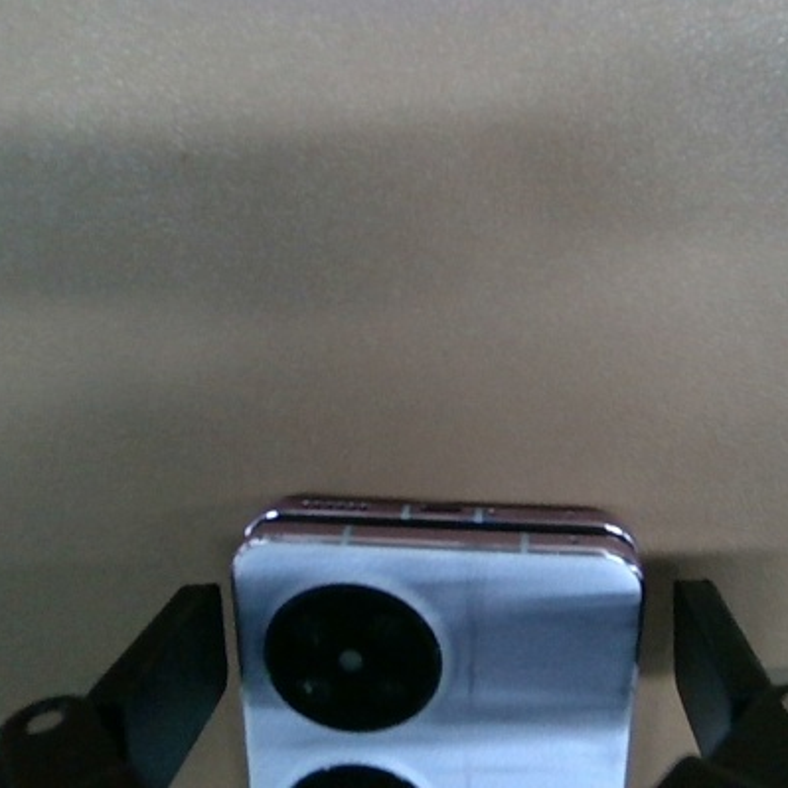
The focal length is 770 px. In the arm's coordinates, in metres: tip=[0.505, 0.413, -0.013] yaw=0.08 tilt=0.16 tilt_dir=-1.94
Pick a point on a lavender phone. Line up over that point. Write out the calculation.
Lavender phone: at (439, 672)
Going straight down, the gripper lands at: (450, 595)
Offset right in the image ~ 0.003 m
Offset up in the image ~ 0.007 m (measured in the arm's xy plane; from this camera angle, the point appears below the landing spot)
Image right, in the arm's axes = (cos(yaw), sin(yaw)) = (cos(0.08), sin(0.08)) = (0.997, 0.080)
Image up, in the arm's axes = (-sin(yaw), cos(yaw)) = (-0.080, 0.997)
Move = offset right * image right + offset up * image up = 0.003 * (0.997, 0.080) + 0.007 * (-0.080, 0.997) = (0.002, 0.007) m
New position = tip + move = (0.505, 0.413) + (0.002, 0.007) = (0.507, 0.420) m
Length of the move = sqrt(0.002**2 + 0.007**2) = 0.007 m
Lined up already (within 0.02 m)? 0.007 < 0.02, so yes
